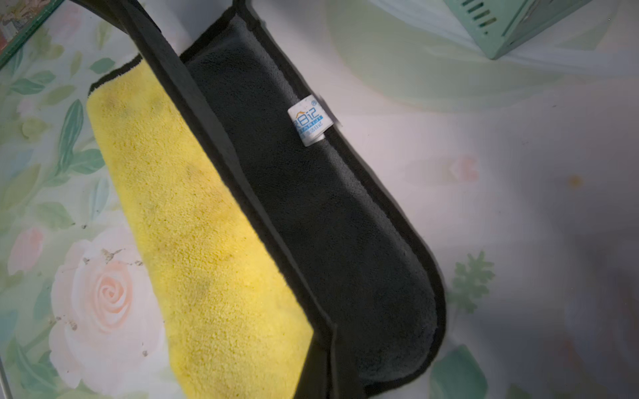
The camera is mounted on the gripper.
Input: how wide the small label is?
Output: 2.4 centimetres
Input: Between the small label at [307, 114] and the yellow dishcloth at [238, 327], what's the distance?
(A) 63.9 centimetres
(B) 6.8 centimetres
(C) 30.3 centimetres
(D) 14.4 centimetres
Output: D
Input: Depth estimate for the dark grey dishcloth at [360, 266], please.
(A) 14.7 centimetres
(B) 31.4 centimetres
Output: A
